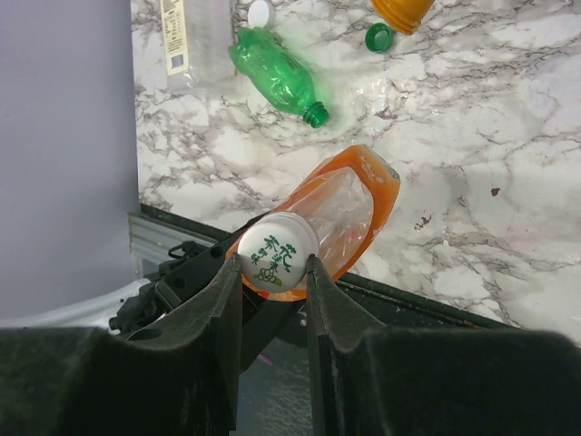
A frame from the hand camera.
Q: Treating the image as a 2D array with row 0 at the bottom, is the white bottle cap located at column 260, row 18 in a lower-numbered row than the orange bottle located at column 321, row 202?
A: No
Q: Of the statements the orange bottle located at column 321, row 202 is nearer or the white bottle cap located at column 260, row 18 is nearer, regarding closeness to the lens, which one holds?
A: The orange bottle is nearer
